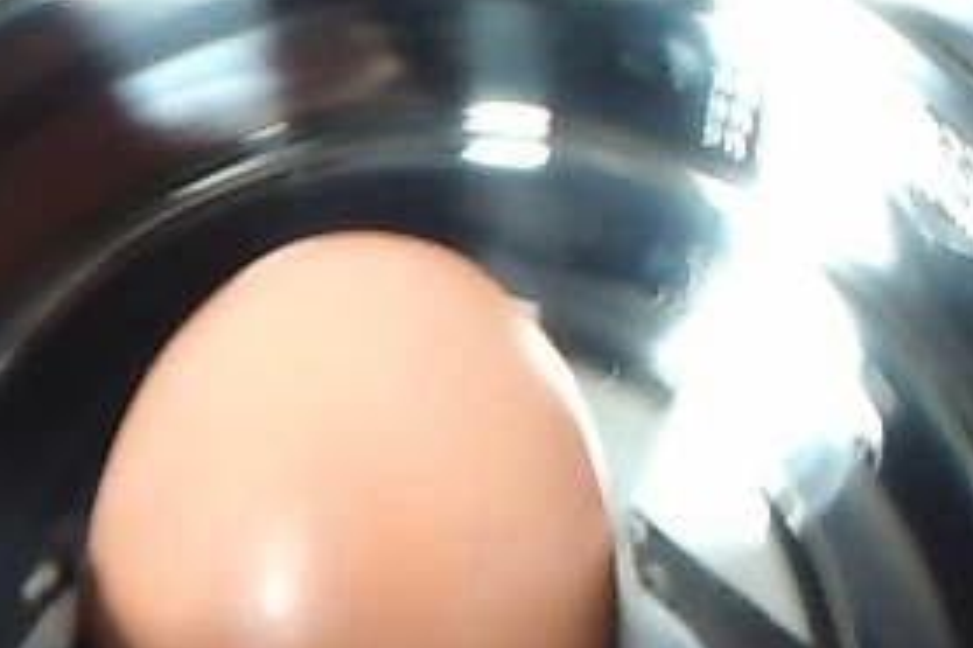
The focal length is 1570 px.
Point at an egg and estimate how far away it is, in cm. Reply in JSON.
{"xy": [344, 597], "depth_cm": 10.5}
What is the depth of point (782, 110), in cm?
22.4
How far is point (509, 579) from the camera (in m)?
0.109
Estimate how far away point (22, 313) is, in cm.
27.0
